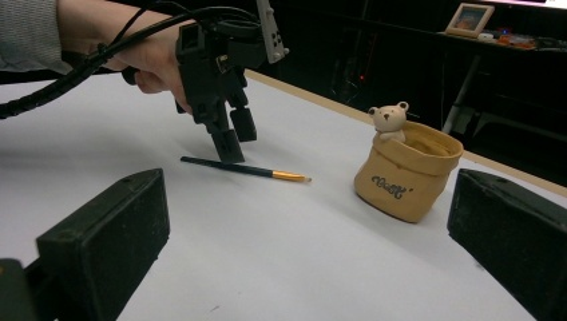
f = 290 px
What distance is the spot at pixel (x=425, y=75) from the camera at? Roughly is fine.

1.85m

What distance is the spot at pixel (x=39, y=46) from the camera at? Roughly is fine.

0.24m

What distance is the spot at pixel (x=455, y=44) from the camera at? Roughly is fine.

0.96m

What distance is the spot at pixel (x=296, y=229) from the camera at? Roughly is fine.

0.26m

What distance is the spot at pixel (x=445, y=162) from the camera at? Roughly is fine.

0.24m

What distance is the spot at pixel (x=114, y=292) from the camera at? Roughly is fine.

0.06m

